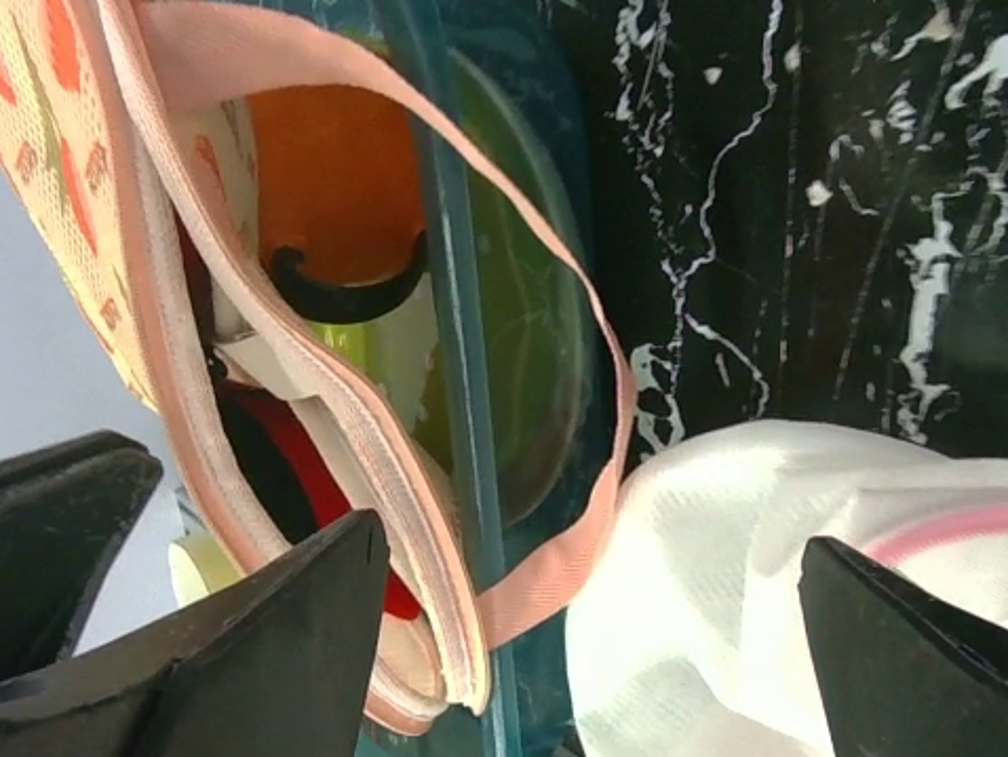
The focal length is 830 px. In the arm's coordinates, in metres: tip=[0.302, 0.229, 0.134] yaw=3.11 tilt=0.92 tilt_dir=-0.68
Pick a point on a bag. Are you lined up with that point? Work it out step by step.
Bag: pixel (106, 83)
Spot straight below the gripper: (849, 426)
Offset right in the image ≈ -0.105 m
Offset up in the image ≈ 0.082 m
Image right, in the arm's axes = (cos(yaw), sin(yaw)) = (cos(3.11), sin(3.11)) = (-1.000, 0.032)
Image up, in the arm's axes = (-sin(yaw), cos(yaw)) = (-0.032, -1.000)
Move = offset right × image right + offset up × image up = -0.105 × (-1.000, 0.032) + 0.082 × (-0.032, -1.000) = (0.102, -0.085) m
New position = tip + move = (0.302, 0.229) + (0.102, -0.085) = (0.404, 0.144) m
Distance to move = √(0.102² + (-0.085)²) = 0.133 m
Lined up (within 0.02 m)? 0.133 ≥ 0.02, so no
